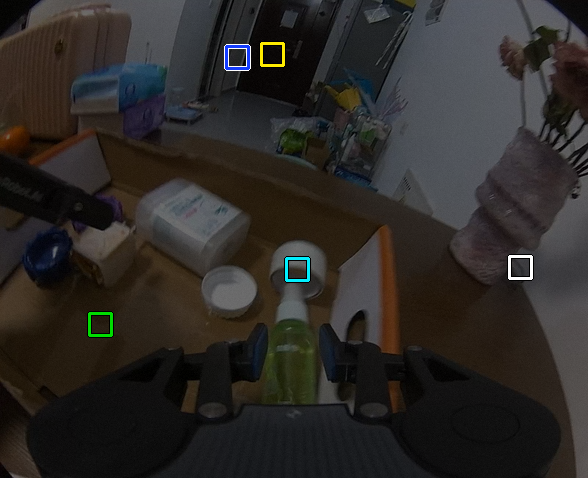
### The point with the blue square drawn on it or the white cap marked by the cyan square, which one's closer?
The white cap marked by the cyan square

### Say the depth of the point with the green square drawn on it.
Approx. 15.8 cm

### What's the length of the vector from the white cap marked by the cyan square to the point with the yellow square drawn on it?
Approx. 456.2 cm

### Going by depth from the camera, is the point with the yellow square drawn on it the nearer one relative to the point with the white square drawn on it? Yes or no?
No

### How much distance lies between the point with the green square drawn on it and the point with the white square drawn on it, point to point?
Approx. 65.5 cm

